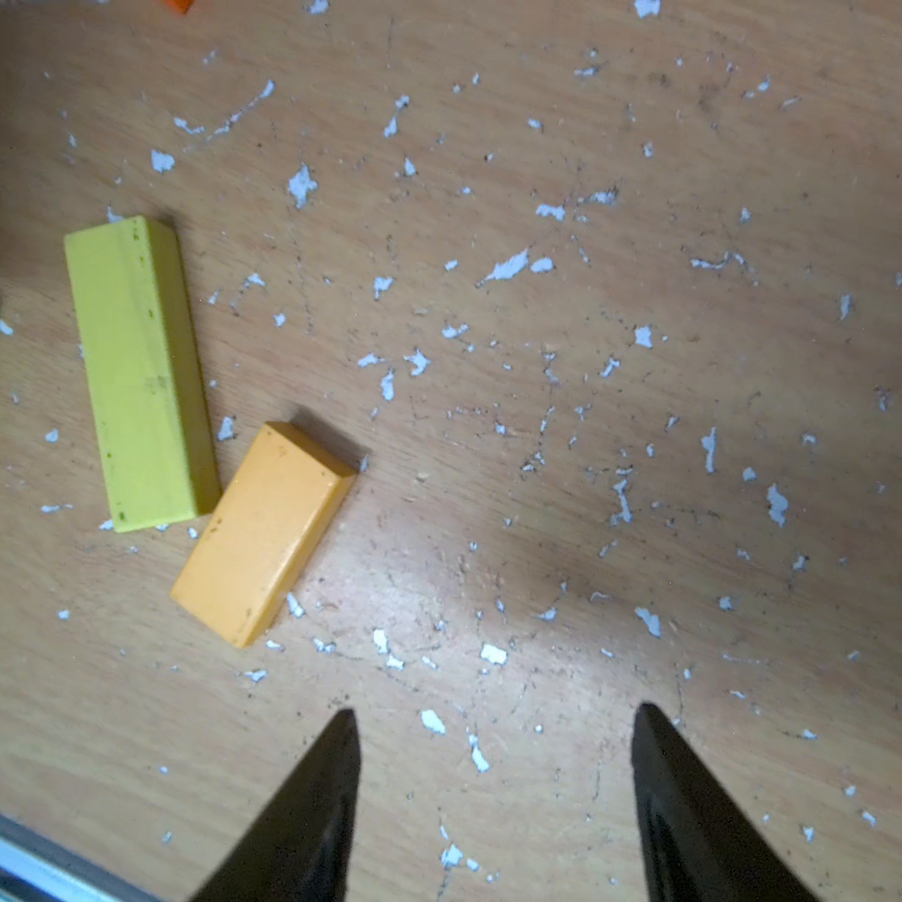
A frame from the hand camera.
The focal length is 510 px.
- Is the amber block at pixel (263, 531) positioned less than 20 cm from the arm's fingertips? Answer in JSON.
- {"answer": true}
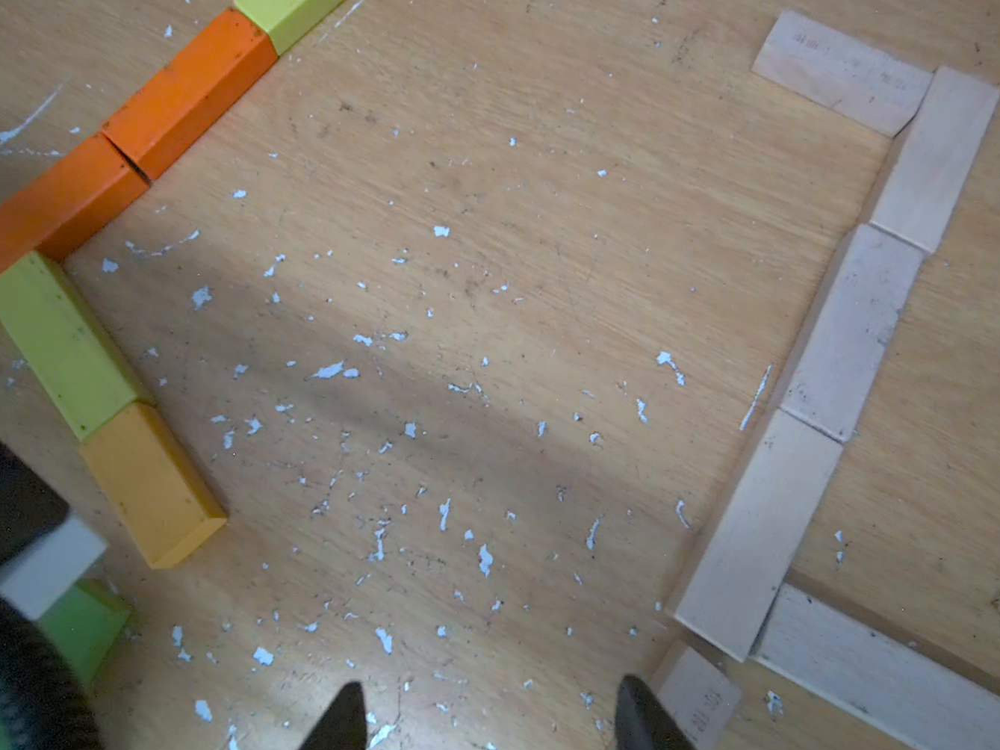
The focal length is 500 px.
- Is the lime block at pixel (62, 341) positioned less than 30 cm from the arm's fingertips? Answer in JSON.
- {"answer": true}
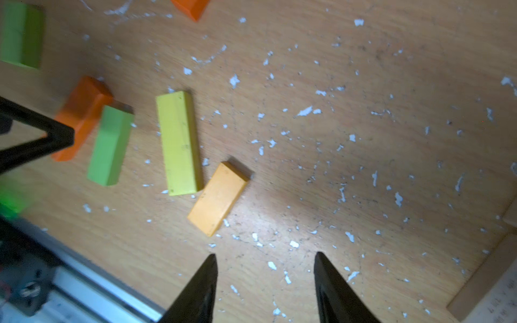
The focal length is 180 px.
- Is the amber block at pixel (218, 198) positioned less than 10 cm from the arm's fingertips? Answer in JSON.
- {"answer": true}
